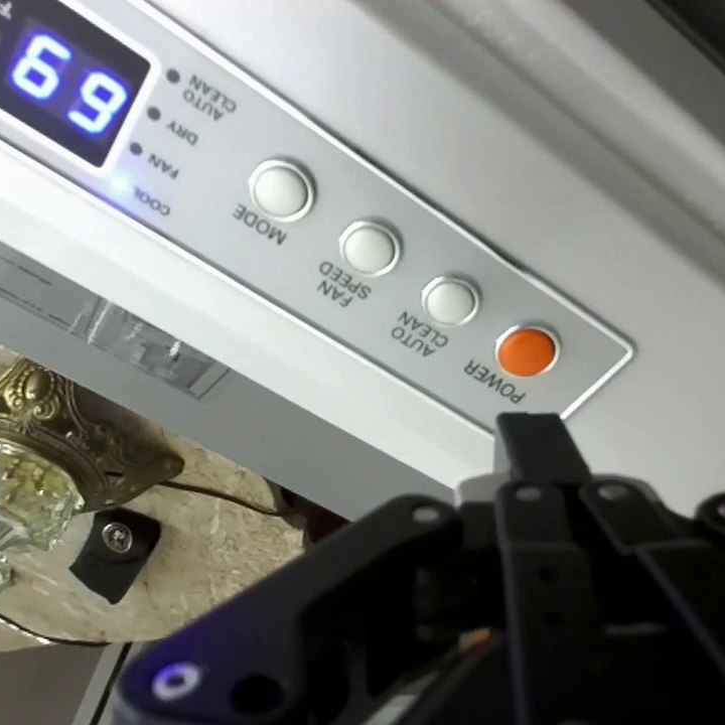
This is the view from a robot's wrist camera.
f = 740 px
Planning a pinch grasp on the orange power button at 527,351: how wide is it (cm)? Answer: 1.8 cm
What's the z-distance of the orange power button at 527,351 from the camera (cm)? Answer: 20.7 cm
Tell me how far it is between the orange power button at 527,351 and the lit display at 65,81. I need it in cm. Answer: 13.4 cm
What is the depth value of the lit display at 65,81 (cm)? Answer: 17.1 cm
